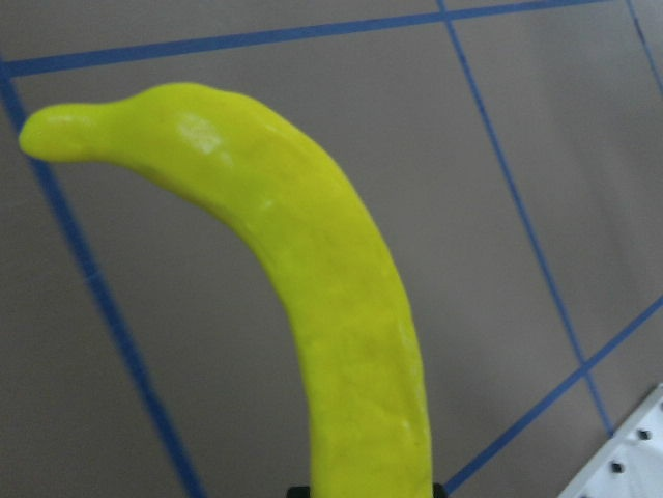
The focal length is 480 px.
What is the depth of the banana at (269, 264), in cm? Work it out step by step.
Physical span ≈ 13.1 cm
Endpoints: (130, 98), (430, 456)
Span in pixels = √((430 - 130)² + (456 - 98)²) = 467 px
Distance from the camera = focal length · physical span / span in pixels = 480 · 13.1 / 467 = 13.5 cm
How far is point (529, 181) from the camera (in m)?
0.540
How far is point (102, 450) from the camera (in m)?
0.289
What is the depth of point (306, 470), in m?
0.351
